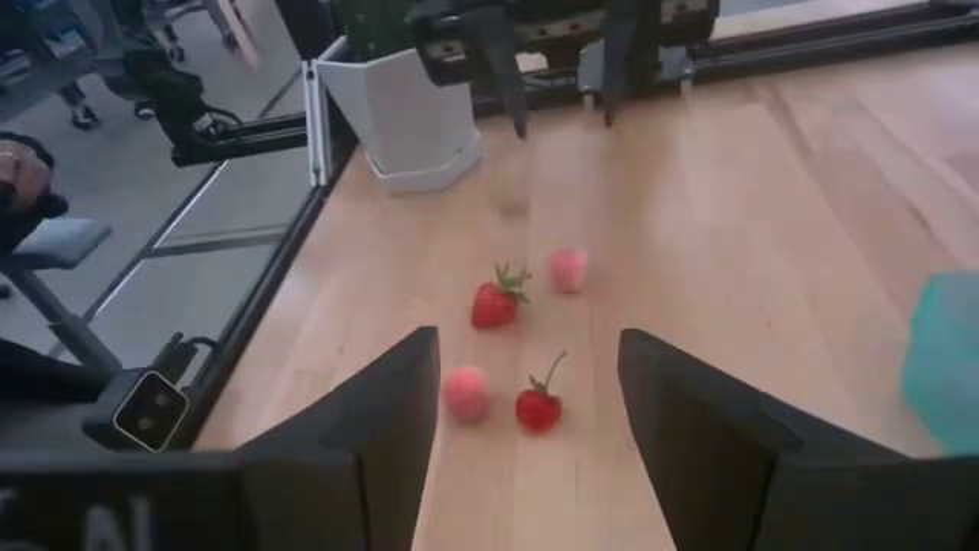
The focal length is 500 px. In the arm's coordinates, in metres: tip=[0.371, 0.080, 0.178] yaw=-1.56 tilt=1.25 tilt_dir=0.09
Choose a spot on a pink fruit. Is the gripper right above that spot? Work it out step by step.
Pink fruit: pixel (569, 260)
Where the gripper would land: below the image
Error right in the image ~ 0.014 m
Error up in the image ~ 0.220 m
Image right, in the arm's axes = (cos(yaw), sin(yaw)) = (cos(-1.56), sin(-1.56)) = (0.011, -1.000)
Image up, in the arm's axes = (-sin(yaw), cos(yaw)) = (1.000, 0.011)
Move = error right * image right + error up * image up = 0.014 * (0.011, -1.000) + 0.220 * (1.000, 0.011) = (0.220, -0.012) m
New position = tip + move = (0.371, 0.080) + (0.220, -0.012) = (0.591, 0.068) m
Length of the move = sqrt(0.220**2 + (-0.012)**2) = 0.220 m
Lined up (within 0.02 m)? 0.220 >= 0.02, so no
